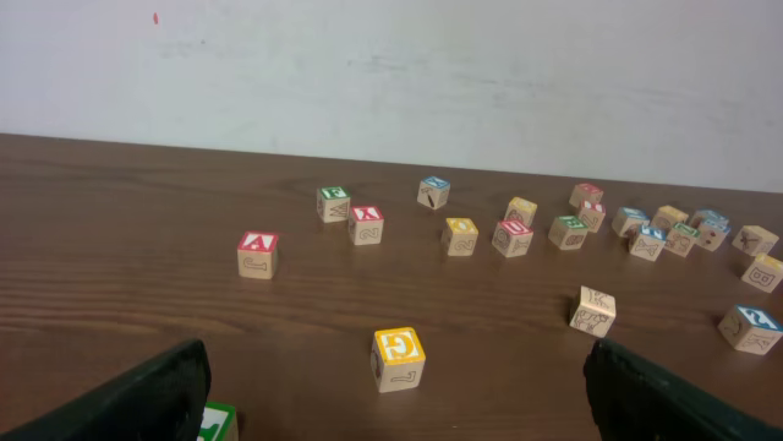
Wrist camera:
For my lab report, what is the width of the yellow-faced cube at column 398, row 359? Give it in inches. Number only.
1.5
